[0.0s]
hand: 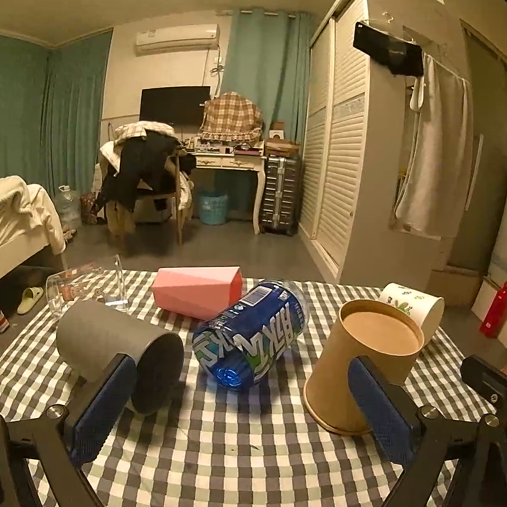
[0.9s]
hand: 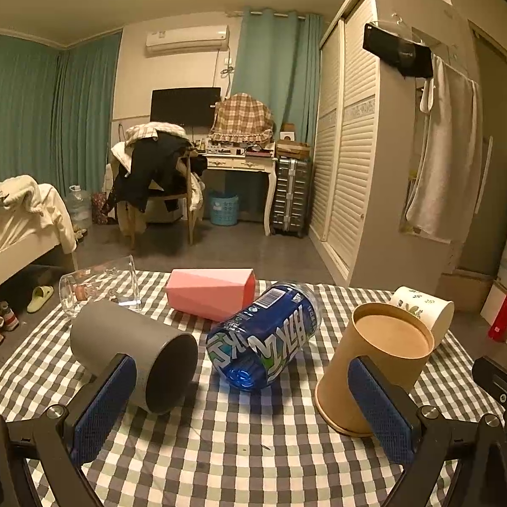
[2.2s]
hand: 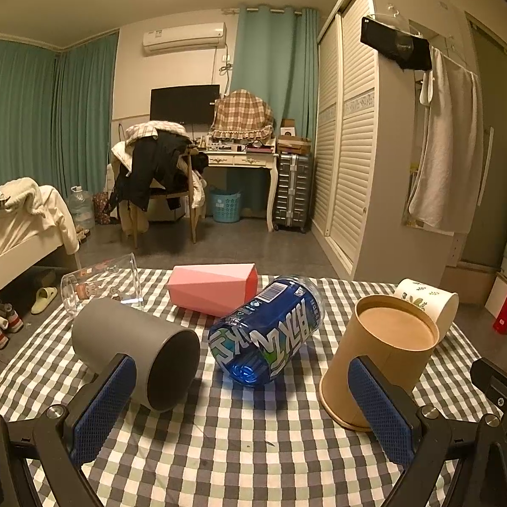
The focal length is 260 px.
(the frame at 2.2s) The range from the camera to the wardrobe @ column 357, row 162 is 1344 mm.
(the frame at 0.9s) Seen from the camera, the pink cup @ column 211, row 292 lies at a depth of 288 mm.
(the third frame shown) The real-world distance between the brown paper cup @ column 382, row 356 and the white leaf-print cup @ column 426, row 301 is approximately 178 mm.
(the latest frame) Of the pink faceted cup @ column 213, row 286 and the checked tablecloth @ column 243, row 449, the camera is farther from the pink faceted cup.
